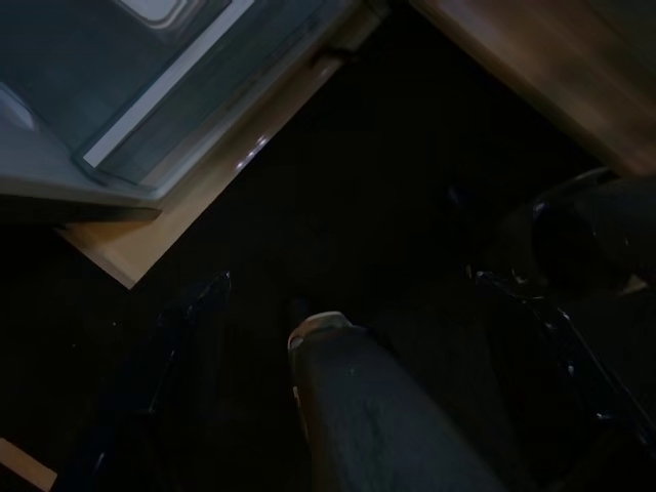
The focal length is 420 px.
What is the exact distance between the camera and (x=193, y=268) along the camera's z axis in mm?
654

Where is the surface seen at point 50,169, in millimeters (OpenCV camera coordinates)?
(-201, -53, 298)

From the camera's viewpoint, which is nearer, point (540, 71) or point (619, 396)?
point (619, 396)

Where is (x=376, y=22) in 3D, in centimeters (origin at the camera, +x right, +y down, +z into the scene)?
(7.3, -35.4, 66.9)

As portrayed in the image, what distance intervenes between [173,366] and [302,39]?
1.810 ft

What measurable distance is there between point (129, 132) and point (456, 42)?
50.6 centimetres

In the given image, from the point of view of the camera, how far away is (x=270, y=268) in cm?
67.2

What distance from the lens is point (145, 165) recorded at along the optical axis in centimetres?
44.5

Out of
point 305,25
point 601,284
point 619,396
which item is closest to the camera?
point 619,396

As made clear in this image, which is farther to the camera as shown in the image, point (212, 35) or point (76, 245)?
point (76, 245)

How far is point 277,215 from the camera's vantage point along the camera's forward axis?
66.9cm

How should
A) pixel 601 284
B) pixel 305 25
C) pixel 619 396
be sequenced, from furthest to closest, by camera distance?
pixel 305 25 > pixel 601 284 > pixel 619 396

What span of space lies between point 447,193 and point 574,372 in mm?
664

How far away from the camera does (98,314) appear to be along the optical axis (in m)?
0.63

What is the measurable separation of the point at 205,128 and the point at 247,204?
16.0 centimetres

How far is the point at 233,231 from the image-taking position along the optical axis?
0.66 m

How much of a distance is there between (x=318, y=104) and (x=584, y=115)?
40.8cm

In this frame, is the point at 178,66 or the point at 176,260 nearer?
the point at 178,66

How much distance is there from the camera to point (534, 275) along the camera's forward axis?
14.00 inches

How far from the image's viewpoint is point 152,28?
0.972ft

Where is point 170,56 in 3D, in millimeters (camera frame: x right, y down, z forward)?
(-132, -153, 342)

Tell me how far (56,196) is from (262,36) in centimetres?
24.9

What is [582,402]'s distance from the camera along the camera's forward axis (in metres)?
0.07
